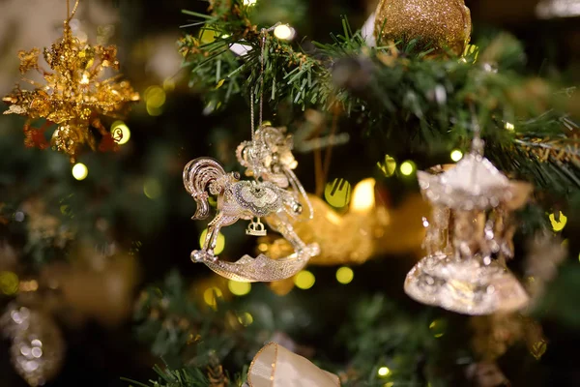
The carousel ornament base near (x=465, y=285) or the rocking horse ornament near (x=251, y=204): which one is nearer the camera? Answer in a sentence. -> Looking at the carousel ornament base near (x=465, y=285) and the rocking horse ornament near (x=251, y=204), the camera sits closer to the carousel ornament base.
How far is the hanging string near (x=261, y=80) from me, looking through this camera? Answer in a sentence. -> The z-distance from the camera to the hanging string near (x=261, y=80) is 588 mm.
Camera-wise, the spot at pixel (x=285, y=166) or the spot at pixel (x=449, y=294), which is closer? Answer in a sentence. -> When the spot at pixel (x=285, y=166) and the spot at pixel (x=449, y=294) are compared by distance to the camera, the closer is the spot at pixel (x=449, y=294).
